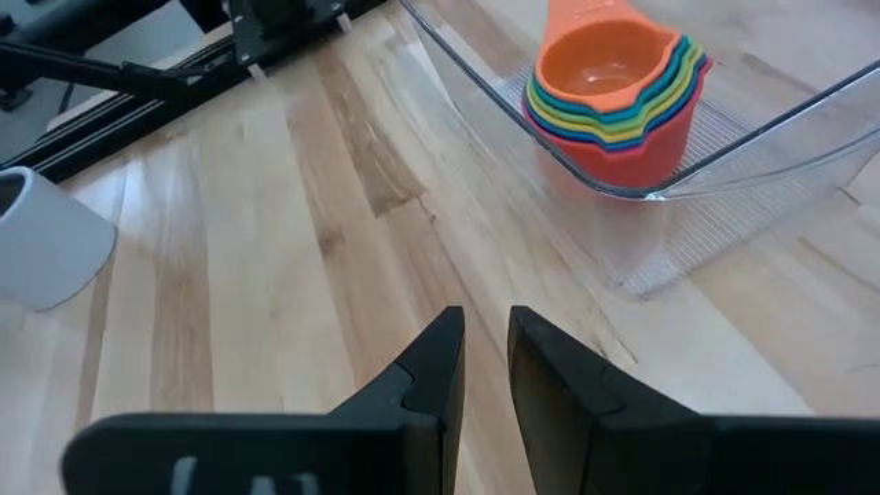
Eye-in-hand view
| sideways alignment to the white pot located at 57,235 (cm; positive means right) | -31.5 |
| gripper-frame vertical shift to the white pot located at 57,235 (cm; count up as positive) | -5.6 |
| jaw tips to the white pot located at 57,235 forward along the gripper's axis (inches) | 9.1 |
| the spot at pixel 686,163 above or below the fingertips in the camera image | above |
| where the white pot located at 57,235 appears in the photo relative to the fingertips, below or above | above |
